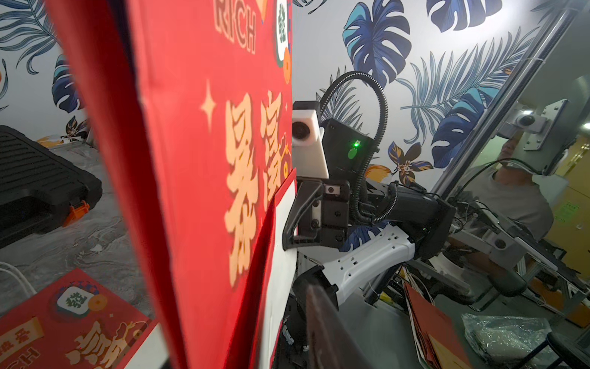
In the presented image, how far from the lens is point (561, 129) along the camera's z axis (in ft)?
1.955

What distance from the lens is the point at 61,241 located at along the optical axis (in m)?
0.442

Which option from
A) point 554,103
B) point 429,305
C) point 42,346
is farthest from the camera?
point 429,305

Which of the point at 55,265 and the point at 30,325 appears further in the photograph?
the point at 55,265

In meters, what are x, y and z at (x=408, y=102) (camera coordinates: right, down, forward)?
(0.306, -0.215, 0.712)

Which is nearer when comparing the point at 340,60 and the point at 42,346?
the point at 42,346

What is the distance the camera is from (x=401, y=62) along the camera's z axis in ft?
2.236

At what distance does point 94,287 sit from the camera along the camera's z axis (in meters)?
0.404

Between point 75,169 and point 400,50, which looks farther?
point 400,50

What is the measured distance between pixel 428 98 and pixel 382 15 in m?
0.241

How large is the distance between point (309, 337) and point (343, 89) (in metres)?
0.708

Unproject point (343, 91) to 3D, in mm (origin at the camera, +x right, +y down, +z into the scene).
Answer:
(134, -249, 712)

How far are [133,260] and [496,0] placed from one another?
1.003 metres

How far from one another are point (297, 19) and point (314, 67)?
0.421ft

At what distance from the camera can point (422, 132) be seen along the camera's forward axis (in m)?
0.734

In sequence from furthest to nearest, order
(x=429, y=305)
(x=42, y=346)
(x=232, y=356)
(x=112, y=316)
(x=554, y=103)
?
(x=429, y=305) → (x=554, y=103) → (x=112, y=316) → (x=42, y=346) → (x=232, y=356)

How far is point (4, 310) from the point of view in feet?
1.058

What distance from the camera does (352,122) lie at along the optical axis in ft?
2.420

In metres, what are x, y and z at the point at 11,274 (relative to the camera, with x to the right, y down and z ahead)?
(-0.442, 0.133, 0.357)

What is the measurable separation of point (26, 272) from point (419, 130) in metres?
0.898

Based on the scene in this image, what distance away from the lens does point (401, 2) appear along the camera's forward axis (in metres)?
0.637

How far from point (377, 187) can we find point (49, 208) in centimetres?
58.3

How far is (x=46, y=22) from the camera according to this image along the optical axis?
0.481m
